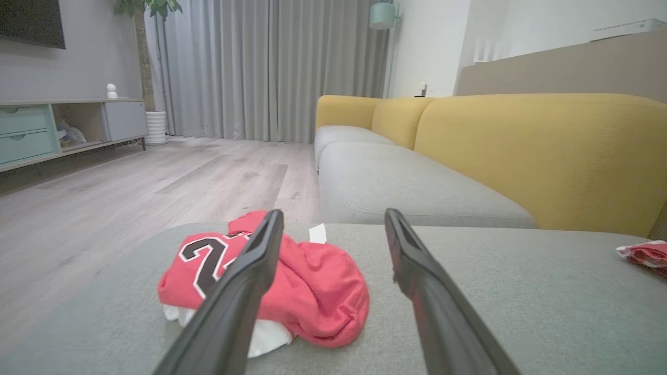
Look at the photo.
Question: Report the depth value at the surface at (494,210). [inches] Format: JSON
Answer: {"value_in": 27.0}

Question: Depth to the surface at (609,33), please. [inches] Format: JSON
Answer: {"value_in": 34.1}

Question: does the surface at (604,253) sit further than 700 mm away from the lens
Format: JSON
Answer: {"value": false}

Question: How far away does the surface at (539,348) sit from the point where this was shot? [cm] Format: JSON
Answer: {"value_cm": 22.9}

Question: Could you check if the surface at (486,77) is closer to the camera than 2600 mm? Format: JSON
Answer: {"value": true}

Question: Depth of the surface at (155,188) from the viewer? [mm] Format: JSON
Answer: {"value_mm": 1595}

